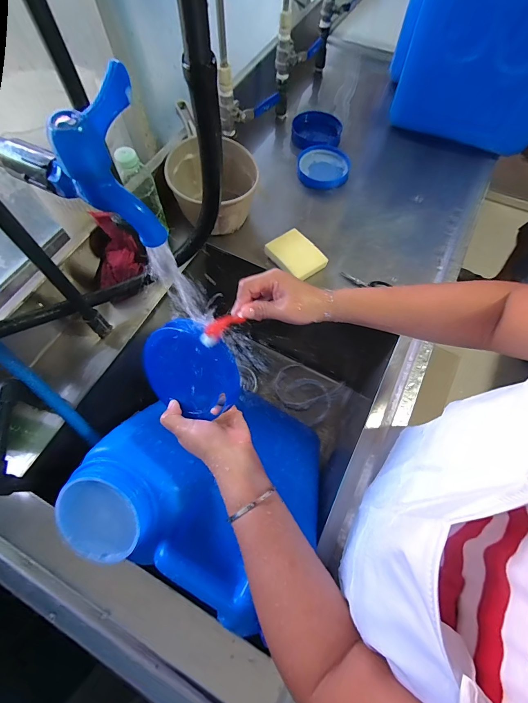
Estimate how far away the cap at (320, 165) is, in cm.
73.9
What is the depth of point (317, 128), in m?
0.77
